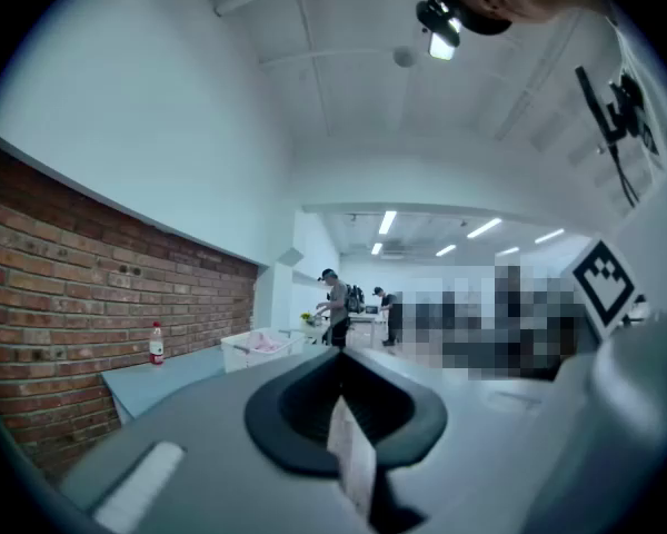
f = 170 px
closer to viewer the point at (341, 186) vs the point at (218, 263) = point at (218, 263)
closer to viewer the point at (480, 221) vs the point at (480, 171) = point at (480, 171)
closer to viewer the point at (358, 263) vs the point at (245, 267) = point at (245, 267)
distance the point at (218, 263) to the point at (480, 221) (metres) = 5.2
